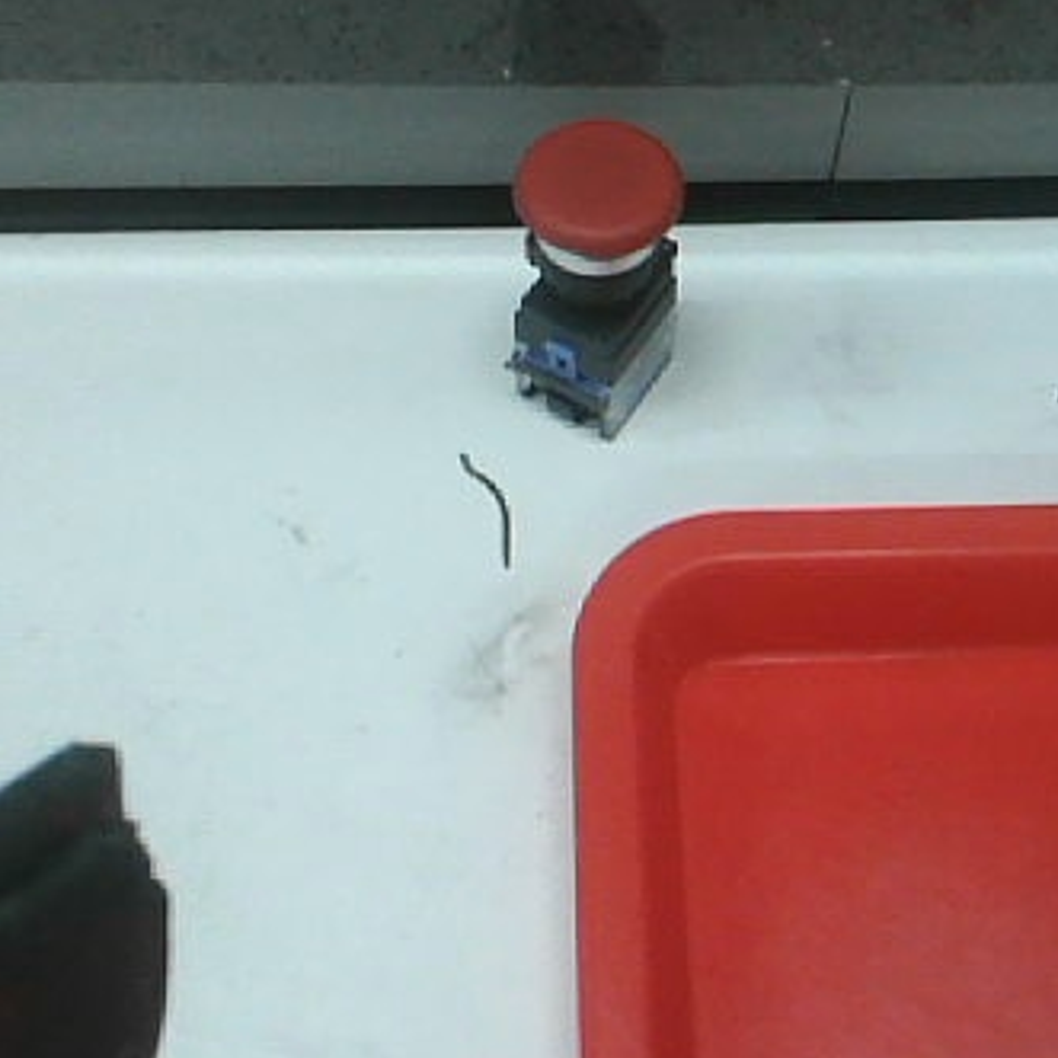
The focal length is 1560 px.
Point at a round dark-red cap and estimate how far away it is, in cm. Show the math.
Location: (602, 183)
Edge pixels: (516, 188), (682, 188)
Size in pixels = 682 - 516 = 166 px
True size ≈ 3.7 cm
Depth = focal length · true size / size in pixels = 1560 · 3.7 / 166 = 34.8 cm
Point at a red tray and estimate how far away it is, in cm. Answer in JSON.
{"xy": [871, 733], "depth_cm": 36.1}
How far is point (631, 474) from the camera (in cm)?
39.7
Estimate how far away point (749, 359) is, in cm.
41.8
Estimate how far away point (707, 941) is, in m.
0.336
